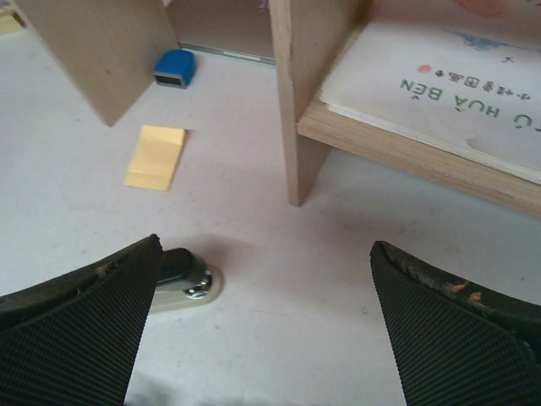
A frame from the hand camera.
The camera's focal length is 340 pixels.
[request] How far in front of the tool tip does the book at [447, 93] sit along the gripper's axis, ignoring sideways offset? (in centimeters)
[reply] ~10.1 cm.
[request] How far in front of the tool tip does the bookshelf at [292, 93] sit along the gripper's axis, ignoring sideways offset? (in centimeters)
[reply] ~9.6 cm.
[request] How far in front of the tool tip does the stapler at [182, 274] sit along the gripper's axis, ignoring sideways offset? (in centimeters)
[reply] ~3.6 cm.
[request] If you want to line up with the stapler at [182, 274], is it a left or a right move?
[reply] Left.
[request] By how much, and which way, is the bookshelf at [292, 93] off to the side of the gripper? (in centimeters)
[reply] 1.4 cm right.
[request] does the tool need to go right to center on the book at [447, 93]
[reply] Yes.
